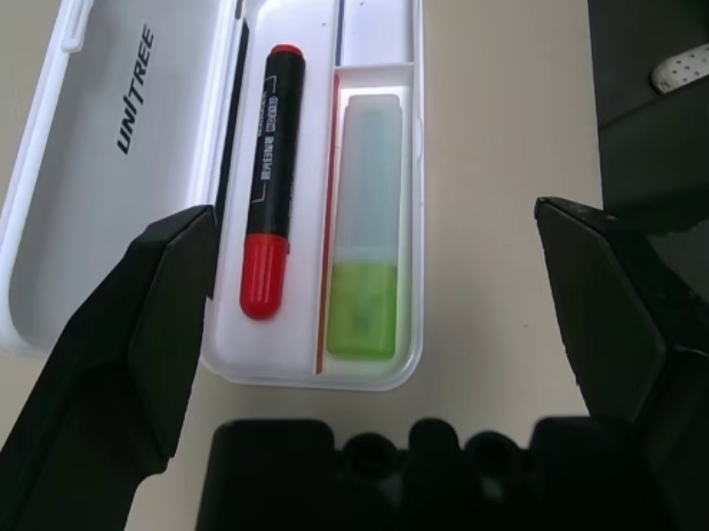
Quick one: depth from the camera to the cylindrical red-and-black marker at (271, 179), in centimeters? Around 23.6 centimeters.
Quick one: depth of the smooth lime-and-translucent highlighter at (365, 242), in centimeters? Around 23.0 centimeters.
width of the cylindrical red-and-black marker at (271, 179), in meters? Around 0.017 meters.
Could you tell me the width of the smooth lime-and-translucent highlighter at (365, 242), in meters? Around 0.026 meters.
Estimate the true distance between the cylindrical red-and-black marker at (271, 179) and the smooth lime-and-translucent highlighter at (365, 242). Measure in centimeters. Around 4.7 centimeters.
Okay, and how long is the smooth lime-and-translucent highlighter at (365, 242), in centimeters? Around 11.6 centimeters.
